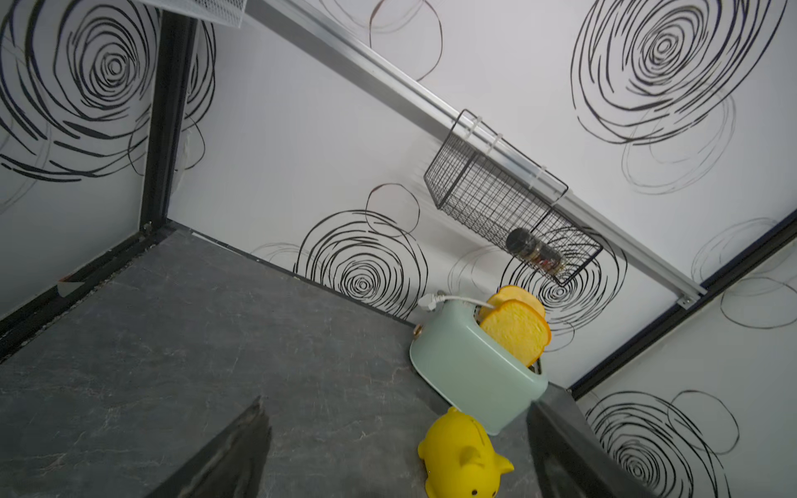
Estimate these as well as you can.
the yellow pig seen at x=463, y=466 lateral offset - 8.9 cm to the right
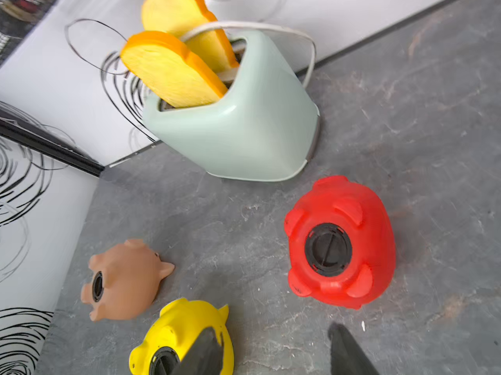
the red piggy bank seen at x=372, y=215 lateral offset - 8.7 cm to the right
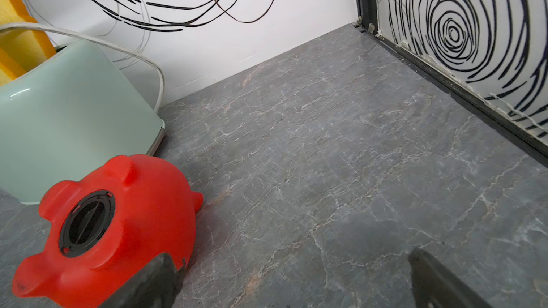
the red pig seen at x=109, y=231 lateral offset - 12.3 cm to the left
